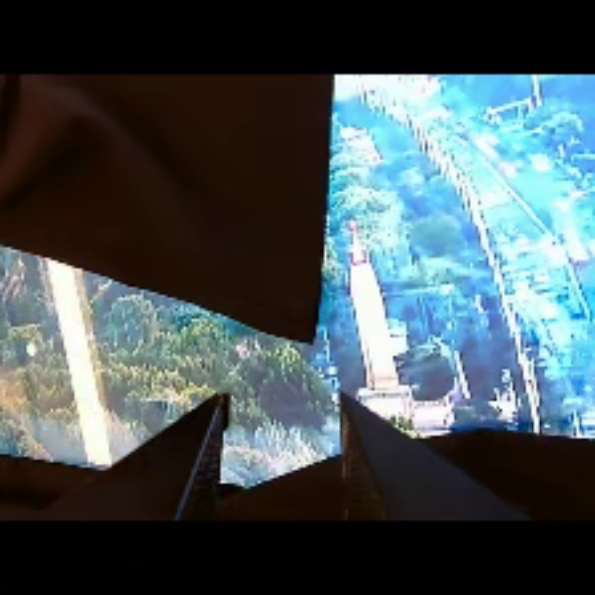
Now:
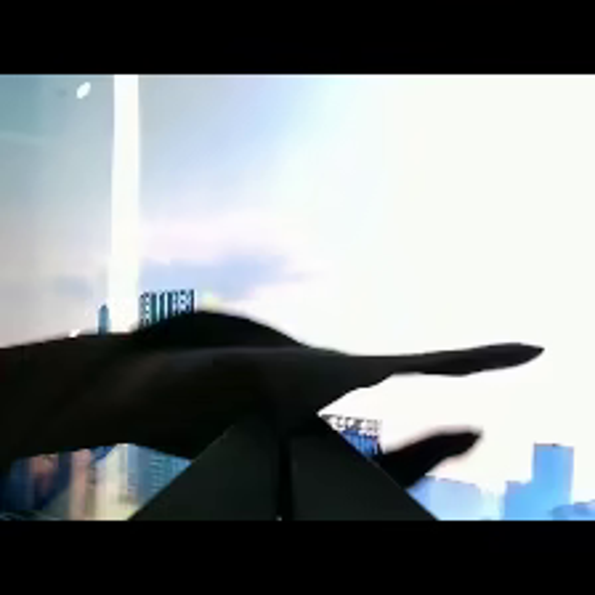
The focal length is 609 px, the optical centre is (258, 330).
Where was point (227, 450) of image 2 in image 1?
on the gripper
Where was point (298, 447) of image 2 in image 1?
on the gripper
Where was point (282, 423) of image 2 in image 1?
on the gripper
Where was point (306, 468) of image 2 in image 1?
on the gripper
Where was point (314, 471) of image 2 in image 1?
on the gripper
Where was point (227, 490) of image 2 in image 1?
on the gripper
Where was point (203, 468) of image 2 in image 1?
on the gripper
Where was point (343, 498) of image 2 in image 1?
on the gripper
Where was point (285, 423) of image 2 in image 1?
on the gripper
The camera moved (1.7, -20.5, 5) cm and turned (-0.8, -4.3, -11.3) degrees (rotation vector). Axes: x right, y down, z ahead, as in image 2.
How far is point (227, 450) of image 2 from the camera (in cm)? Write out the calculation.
Match in image 1: it moves with the camera, so can't triangulate
Depth by eye: about 12.6 cm
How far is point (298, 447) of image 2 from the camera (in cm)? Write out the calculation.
Match in image 1: it moves with the camera, so can't triangulate
Depth by eye: about 13.1 cm
